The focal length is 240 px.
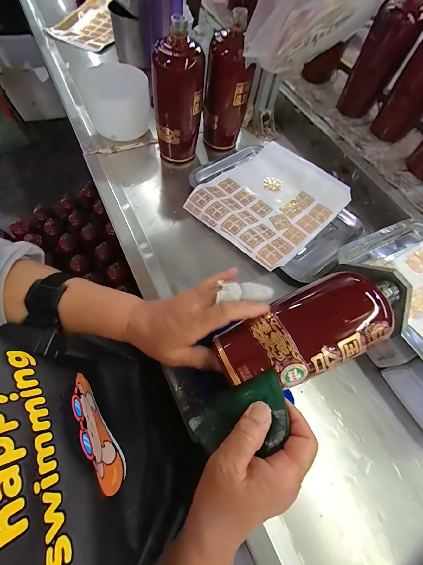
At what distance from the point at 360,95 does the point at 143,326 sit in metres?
0.68

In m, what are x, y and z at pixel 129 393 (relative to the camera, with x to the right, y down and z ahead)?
(-0.136, 0.183, 0.368)

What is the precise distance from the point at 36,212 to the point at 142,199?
601mm

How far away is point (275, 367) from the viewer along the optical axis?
21.7 cm

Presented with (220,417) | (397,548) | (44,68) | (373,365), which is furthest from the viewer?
(44,68)

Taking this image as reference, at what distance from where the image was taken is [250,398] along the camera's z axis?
211 millimetres

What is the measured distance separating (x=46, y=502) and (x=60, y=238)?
94.0cm

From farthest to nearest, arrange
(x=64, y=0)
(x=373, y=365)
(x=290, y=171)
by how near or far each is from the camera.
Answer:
(x=64, y=0) > (x=290, y=171) > (x=373, y=365)

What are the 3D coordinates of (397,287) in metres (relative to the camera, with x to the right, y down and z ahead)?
(0.187, 0.008, 0.258)

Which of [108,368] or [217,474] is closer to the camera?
[217,474]

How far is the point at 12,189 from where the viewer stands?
3.693ft

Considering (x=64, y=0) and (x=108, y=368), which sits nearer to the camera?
(x=108, y=368)

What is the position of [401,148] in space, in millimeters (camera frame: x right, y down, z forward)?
(398, -280, 555)

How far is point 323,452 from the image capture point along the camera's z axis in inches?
11.29

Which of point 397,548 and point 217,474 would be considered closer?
point 217,474

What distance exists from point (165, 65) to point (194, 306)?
0.38 metres

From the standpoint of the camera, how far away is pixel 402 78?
0.50 m

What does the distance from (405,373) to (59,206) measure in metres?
1.20

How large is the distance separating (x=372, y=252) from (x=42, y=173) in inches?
54.35

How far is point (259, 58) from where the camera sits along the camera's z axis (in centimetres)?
39.8

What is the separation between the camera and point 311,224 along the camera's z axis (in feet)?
1.51

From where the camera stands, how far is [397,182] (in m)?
0.50

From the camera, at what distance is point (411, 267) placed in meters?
0.38
